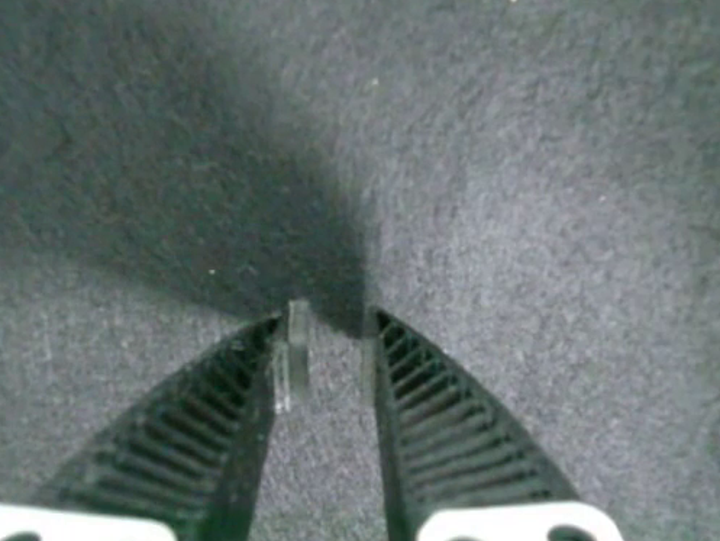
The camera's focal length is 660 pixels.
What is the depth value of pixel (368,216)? It's roughly 11.7 cm from the lens.
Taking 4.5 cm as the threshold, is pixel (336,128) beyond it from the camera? yes
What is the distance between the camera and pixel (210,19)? Around 10.4 cm.
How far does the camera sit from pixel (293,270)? Depth: 12.1 cm.
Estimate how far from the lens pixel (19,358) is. The camera is 12.7 cm from pixel (19,358).
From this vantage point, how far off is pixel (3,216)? The camera is 11.6 cm from pixel (3,216).
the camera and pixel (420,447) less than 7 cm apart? no
